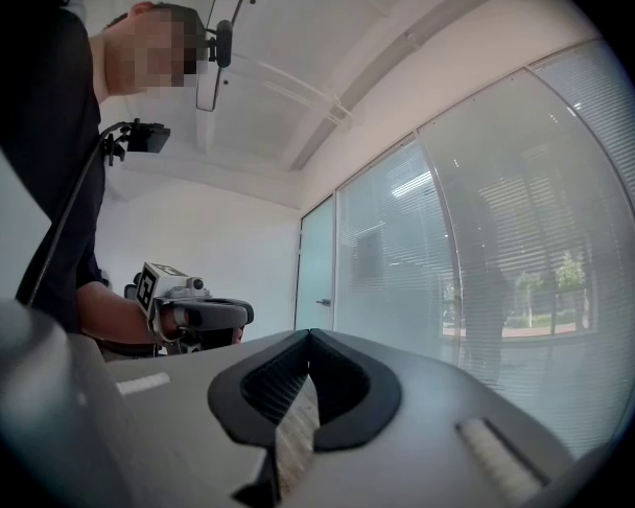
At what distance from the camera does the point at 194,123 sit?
142.9cm

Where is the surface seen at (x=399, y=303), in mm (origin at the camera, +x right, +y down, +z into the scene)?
(523, 316, 924)

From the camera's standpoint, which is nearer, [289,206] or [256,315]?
[256,315]

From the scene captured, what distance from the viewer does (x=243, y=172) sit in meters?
2.08

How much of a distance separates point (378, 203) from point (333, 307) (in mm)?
982

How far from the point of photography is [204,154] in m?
1.79

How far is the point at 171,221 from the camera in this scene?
1506 millimetres

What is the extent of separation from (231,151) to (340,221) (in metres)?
2.09

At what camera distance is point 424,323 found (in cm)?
76.2

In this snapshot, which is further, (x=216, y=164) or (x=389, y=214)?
(x=216, y=164)

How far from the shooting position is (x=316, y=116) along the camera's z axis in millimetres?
1594

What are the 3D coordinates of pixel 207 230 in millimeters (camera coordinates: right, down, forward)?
(-1379, -294, 1719)

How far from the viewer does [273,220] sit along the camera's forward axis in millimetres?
2172

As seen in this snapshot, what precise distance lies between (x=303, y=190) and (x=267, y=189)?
0.56m

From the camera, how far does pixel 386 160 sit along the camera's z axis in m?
1.14

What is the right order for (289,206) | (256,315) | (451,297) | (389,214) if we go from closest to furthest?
(451,297)
(389,214)
(256,315)
(289,206)

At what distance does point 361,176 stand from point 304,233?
1.10m

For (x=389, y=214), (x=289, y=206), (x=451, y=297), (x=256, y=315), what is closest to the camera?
(x=451, y=297)

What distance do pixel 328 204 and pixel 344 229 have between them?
47.1cm

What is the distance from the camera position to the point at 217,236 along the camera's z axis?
177.3 centimetres

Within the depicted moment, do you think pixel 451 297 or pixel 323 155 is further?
pixel 323 155

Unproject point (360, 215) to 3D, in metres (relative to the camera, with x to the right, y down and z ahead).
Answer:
(0.378, -0.331, 1.332)

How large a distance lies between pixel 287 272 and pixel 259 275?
383 mm
